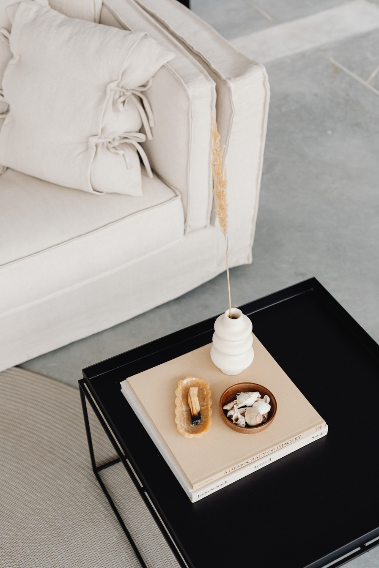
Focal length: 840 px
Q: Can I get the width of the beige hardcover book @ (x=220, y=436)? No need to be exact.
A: The physical width of the beige hardcover book @ (x=220, y=436) comes out to 0.3m.
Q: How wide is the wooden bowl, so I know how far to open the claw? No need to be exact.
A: The span of the wooden bowl from edge to edge is 0.1m.
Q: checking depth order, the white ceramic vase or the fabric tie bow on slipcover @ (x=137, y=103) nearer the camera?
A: Checking the white ceramic vase against the fabric tie bow on slipcover @ (x=137, y=103), the one with less depth is the white ceramic vase.
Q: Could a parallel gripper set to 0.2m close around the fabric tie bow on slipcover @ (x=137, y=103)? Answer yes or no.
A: Yes
